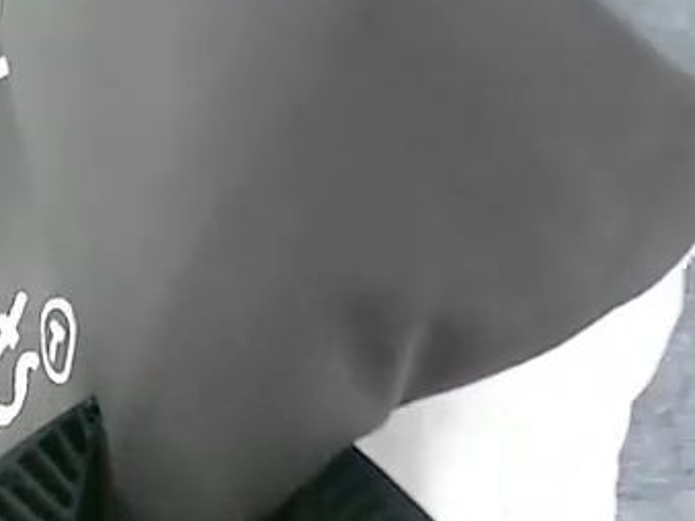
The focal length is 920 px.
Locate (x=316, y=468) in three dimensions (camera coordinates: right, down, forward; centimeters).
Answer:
(-0.4, 2.7, 11.8)

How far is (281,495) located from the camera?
0.12 metres

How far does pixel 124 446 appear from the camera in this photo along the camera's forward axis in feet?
0.40

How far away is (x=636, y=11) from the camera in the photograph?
0.30 metres

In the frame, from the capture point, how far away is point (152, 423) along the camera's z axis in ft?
0.39

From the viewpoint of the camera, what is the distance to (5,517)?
0.10 m

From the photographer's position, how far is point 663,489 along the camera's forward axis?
301mm

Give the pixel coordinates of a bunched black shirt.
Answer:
[400,146]

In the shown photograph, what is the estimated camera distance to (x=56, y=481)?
10.6 cm

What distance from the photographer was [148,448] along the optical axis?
11.9 cm
